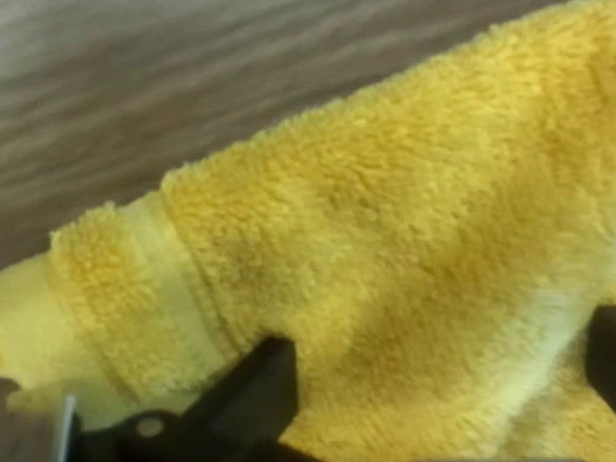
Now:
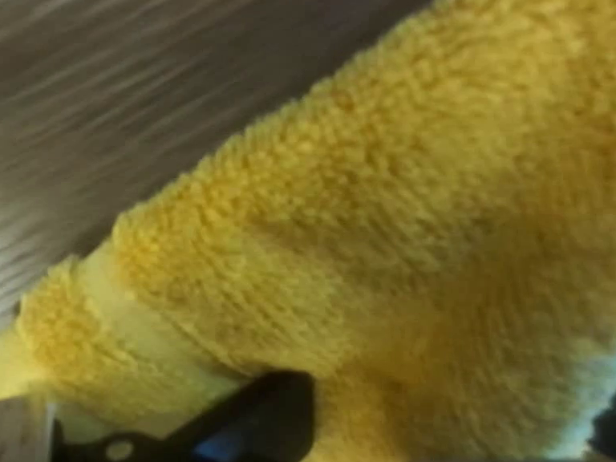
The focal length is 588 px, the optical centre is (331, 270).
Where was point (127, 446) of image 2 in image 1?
on the gripper
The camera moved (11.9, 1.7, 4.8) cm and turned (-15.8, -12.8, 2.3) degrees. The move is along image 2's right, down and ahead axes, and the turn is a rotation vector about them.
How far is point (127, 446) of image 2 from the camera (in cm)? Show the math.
Match in image 1: it moves with the camera, so can't triangulate
Depth by eye ≈ 9.9 cm
